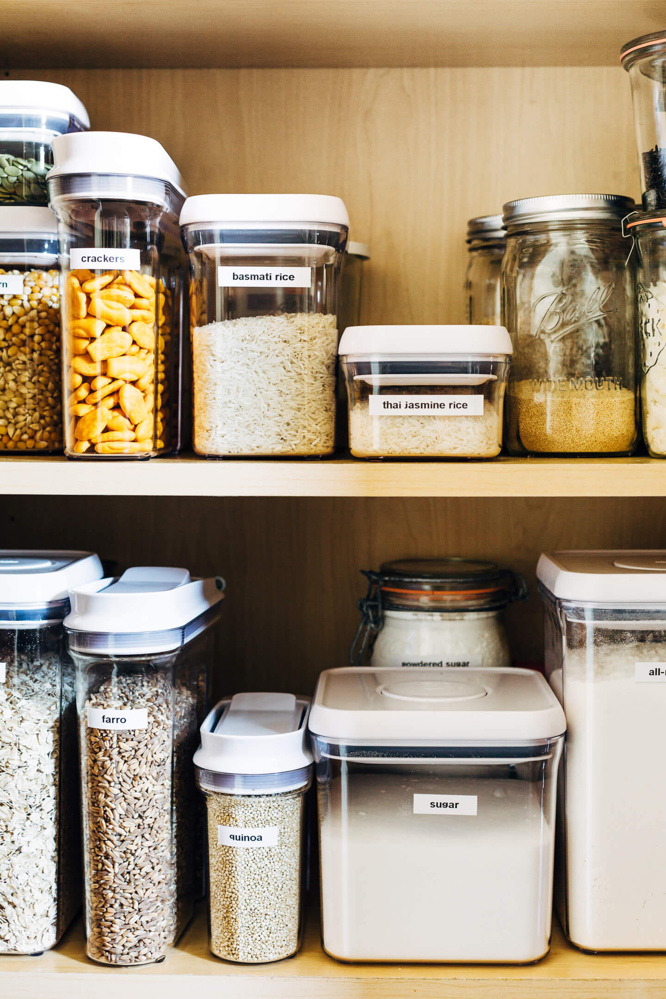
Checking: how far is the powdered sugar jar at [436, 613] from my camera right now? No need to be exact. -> 0.90 m
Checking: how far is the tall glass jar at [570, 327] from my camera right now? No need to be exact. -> 0.83 m
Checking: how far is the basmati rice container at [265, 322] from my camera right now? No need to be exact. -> 0.81 m
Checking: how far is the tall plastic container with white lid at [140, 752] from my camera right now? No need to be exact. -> 0.78 m
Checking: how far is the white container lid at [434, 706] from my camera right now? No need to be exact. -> 0.80 m
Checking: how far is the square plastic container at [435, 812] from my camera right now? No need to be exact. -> 0.79 m
